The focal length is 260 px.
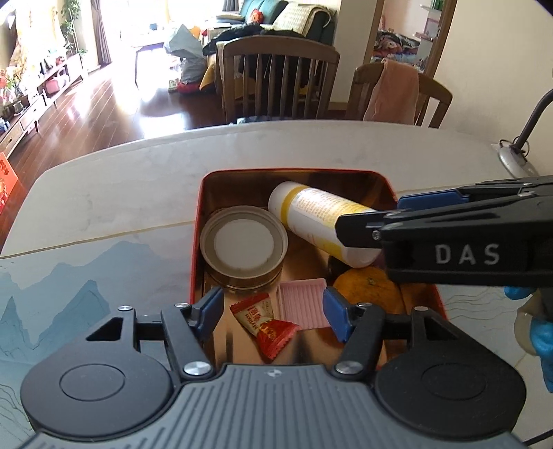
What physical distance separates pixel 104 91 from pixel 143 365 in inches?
133.11

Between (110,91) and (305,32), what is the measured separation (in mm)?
2266

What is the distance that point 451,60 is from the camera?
0.691 meters

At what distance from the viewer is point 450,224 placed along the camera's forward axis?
7.3 centimetres

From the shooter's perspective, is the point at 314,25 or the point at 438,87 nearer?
the point at 438,87

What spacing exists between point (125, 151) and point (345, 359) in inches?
15.62

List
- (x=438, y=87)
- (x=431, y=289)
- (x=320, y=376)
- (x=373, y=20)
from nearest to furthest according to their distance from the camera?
1. (x=320, y=376)
2. (x=431, y=289)
3. (x=438, y=87)
4. (x=373, y=20)

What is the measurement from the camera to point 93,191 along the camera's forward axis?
0.926 feet

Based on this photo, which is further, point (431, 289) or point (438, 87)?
point (438, 87)

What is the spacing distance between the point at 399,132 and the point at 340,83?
1.680 metres

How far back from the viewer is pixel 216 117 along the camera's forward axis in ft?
6.090

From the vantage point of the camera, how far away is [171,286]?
0.221 m

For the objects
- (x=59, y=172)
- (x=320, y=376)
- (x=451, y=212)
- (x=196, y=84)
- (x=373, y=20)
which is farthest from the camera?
(x=196, y=84)

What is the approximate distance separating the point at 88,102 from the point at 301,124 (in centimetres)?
297.5

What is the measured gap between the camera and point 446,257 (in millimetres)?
75

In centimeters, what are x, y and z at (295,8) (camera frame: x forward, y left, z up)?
(143.4, -16.5, 169.6)

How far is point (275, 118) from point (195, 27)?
3.309 meters

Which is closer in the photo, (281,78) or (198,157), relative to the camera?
(198,157)

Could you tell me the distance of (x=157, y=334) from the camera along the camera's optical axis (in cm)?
8.8

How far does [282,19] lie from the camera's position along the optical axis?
164.3cm

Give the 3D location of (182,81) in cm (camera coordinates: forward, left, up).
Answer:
(189.8, 80.0, 129.7)

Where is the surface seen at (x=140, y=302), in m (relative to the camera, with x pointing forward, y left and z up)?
(0.207, 0.122, -0.066)

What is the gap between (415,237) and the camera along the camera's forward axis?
0.275ft
